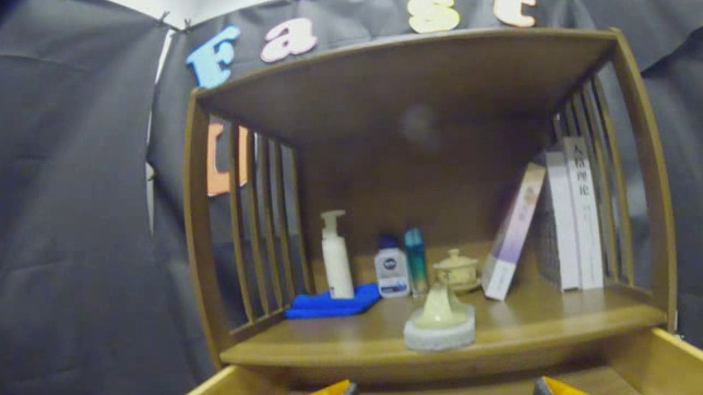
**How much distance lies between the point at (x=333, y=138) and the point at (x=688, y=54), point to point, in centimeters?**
99.3 centimeters

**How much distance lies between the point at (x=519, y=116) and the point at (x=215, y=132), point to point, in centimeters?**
102.8 centimeters

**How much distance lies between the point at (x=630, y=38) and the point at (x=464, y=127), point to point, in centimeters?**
81.6 centimeters

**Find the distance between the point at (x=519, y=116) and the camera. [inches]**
25.3 inches

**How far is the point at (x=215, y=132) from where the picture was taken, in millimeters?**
1221 millimeters

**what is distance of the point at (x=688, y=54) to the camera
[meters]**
0.542 meters

